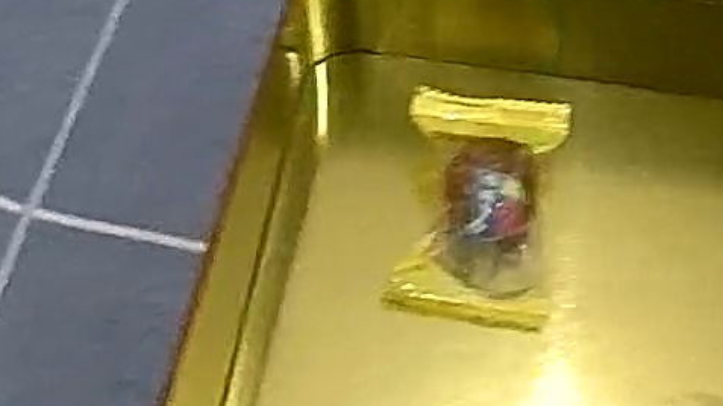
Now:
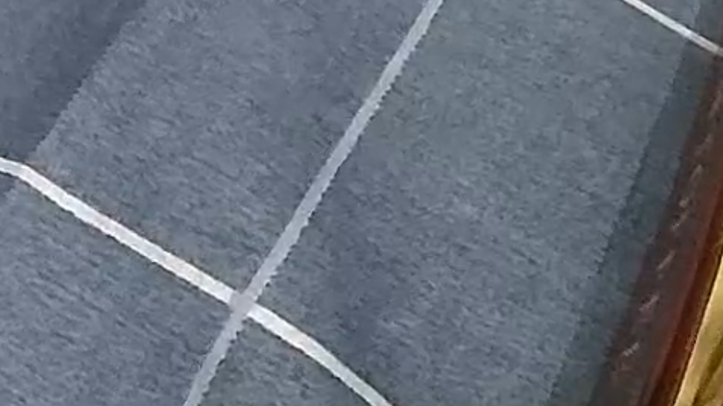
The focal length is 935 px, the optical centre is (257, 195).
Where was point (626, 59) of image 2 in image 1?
[168, 305]
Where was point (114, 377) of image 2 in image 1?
out of view
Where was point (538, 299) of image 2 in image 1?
out of view
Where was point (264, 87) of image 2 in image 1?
out of view
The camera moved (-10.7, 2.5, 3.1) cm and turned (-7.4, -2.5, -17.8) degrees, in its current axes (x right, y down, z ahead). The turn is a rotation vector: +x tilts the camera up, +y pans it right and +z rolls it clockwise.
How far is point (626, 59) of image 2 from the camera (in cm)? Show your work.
Match in image 1: (168, 305)
Lens distortion: too large to triangulate
Estimated depth ≈ 21.8 cm
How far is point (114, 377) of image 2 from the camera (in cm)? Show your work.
Match in image 1: out of view, so can't triangulate
Estimated depth ≈ 17.9 cm
